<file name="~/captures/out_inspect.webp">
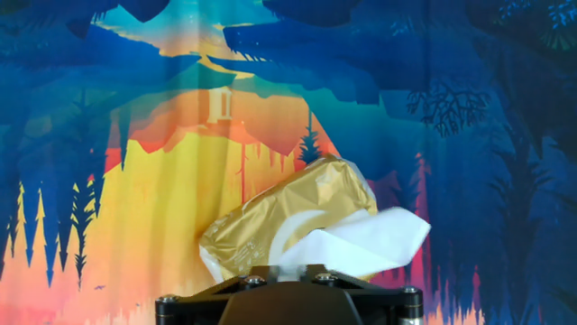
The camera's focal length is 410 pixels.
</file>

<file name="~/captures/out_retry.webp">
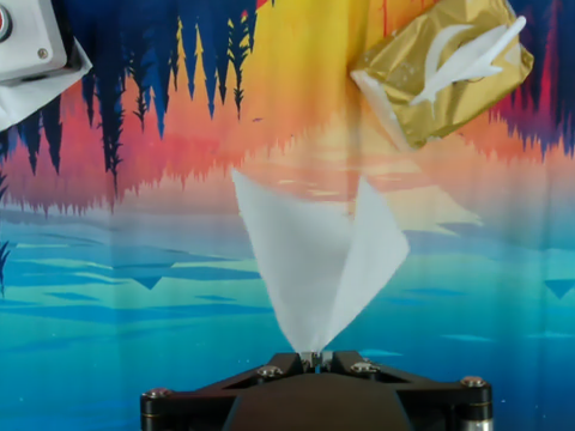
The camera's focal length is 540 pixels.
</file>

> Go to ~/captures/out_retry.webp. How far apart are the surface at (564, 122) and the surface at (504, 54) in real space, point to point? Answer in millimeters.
119 mm.
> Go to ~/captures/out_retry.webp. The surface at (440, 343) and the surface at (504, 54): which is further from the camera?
The surface at (440, 343).
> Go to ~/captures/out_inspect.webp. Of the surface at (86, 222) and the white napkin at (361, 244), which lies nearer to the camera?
The white napkin at (361, 244).
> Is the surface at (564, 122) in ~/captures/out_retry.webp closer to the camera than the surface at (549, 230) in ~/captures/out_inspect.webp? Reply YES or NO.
NO.
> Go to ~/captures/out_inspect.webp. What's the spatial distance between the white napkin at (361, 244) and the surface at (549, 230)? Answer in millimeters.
210 mm.
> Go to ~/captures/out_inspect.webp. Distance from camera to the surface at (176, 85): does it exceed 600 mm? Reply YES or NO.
NO.
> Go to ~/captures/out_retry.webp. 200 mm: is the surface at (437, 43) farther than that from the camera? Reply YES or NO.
YES.
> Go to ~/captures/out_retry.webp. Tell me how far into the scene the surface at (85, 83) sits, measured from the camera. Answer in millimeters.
482 mm.
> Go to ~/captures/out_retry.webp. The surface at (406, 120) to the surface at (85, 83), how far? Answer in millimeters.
277 mm.
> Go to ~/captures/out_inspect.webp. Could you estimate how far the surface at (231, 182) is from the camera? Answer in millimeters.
346 mm.
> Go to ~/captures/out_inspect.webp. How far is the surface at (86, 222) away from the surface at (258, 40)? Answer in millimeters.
209 mm.
